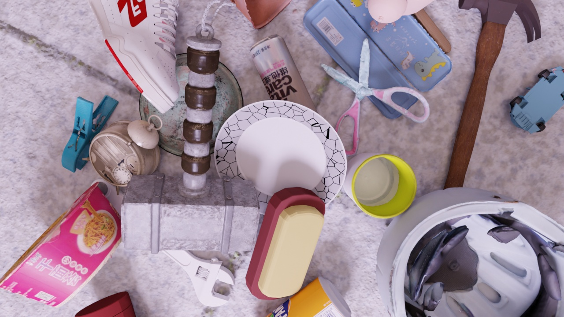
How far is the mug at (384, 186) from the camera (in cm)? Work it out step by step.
Edge pixels: (343, 185), (416, 185)
Actual size across the view ≈ 10.2 cm
Size in the image = 416 - 343 = 73 px
Focal length ≈ 400 px
Distance = focal length * actual size / size in the image = 400 * 10.2 / 73 = 55.9 cm
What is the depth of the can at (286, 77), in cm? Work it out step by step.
Edge pixels: (278, 35), (313, 110)
Actual size across the view ≈ 12.0 cm
Size in the image = sqrt((313 - 278)^2 + (110 - 35)^2) = 83 px
Distance = focal length * actual size / size in the image = 400 * 12.0 / 83 = 57.8 cm
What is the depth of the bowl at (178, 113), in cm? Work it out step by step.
Edge pixels: (228, 68), (159, 146)
Actual size across the view ≈ 15.3 cm
Size in the image = sqrt((228 - 159)^2 + (146 - 68)^2) = 104 px
Distance = focal length * actual size / size in the image = 400 * 15.3 / 104 = 58.8 cm
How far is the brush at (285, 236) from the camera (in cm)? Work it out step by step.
Edge pixels: (303, 187), (266, 299)
Actual size across the view ≈ 16.6 cm
Size in the image = sqrt((303 - 266)^2 + (299 - 187)^2) = 118 px
Distance = focal length * actual size / size in the image = 400 * 16.6 / 118 = 56.3 cm
